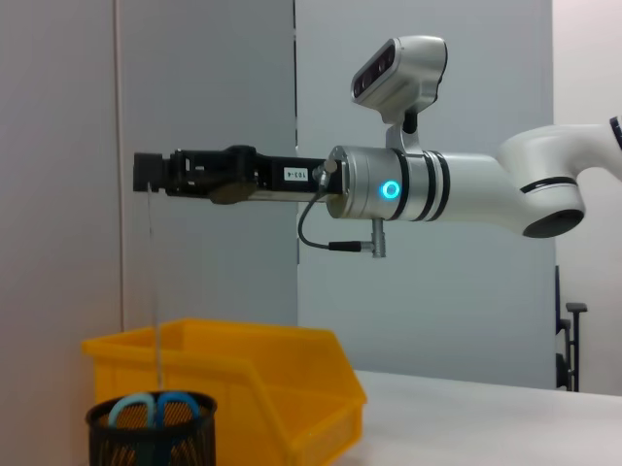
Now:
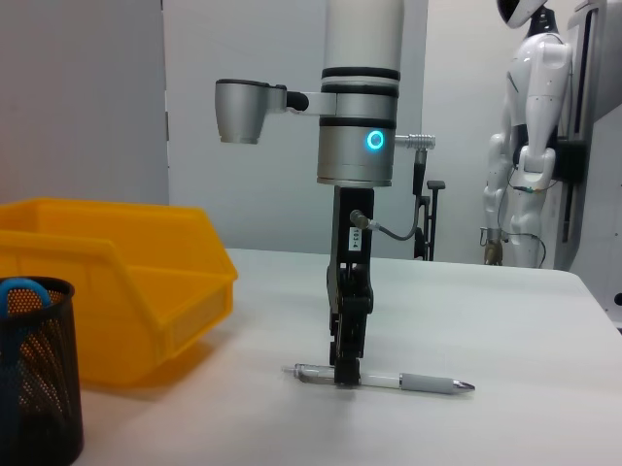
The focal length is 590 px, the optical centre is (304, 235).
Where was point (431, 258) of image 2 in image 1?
[577, 389]
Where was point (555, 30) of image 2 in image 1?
out of view
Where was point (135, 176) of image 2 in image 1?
[269, 297]
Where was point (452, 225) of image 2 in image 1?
[598, 353]
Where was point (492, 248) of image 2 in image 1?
out of view
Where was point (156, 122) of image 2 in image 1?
[289, 247]
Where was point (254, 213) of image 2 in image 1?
[380, 334]
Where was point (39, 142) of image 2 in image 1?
[189, 267]
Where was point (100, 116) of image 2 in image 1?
[241, 243]
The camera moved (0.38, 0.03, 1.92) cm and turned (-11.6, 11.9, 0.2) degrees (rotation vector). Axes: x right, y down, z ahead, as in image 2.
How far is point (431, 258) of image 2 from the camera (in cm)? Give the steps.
In image 1: (577, 389)
Lens distortion: small
Without the rotation = (577, 389) rotated by (11.6, -11.9, -0.2) degrees = (434, 259)
Shift in x = 434 − 431 = 3 px, too small to triangulate
Depth ≈ 261.1 cm
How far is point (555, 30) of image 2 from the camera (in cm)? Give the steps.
In image 1: out of view, so can't triangulate
Depth ≈ 195.7 cm
